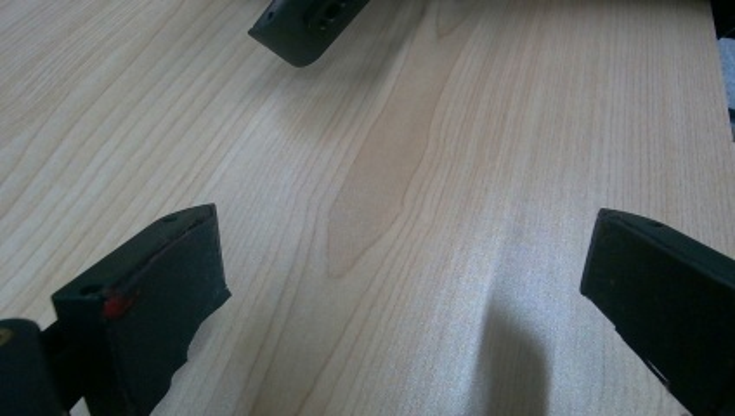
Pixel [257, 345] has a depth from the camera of one hundred five millimetres.
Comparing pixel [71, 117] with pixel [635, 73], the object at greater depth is pixel [635, 73].
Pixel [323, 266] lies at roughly one hundred eighteen millimetres from the camera.
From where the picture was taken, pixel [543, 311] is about one hundred thirteen millimetres away.
